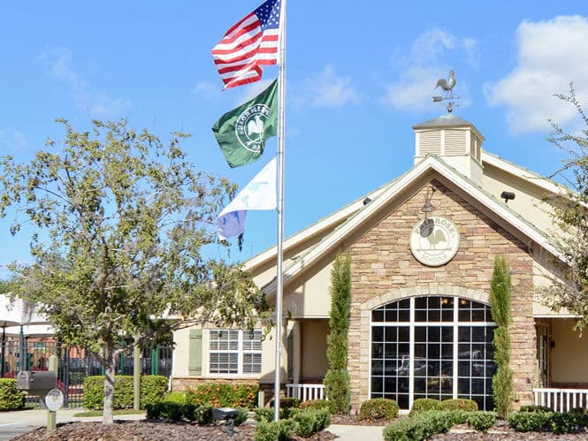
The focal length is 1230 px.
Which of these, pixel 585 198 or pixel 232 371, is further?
pixel 232 371

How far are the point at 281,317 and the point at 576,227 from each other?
4.55 meters

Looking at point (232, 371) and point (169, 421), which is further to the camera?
point (232, 371)

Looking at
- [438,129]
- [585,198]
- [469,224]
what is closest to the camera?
[585,198]

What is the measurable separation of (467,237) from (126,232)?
6.47 meters

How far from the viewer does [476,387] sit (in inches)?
816

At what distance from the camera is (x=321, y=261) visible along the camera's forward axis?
71.7ft

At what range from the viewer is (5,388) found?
966 inches

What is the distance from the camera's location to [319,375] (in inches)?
953

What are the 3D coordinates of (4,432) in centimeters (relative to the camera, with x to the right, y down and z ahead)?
(-436, 323, 1936)

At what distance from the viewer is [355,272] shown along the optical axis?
841 inches

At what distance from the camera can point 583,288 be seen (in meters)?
16.2

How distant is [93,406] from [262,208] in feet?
29.1

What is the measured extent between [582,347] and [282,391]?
5.70m

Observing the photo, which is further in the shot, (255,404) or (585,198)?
(255,404)

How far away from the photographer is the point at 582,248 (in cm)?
1618

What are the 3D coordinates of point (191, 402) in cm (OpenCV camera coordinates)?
(-158, 285, 1960)

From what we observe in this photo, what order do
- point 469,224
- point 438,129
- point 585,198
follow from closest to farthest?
point 585,198 → point 469,224 → point 438,129

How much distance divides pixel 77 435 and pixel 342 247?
22.1 ft

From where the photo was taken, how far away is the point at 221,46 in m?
17.8

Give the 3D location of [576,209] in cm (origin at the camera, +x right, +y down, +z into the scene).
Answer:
(375, -14, 1606)

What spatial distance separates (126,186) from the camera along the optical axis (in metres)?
17.0

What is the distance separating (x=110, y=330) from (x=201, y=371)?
705cm
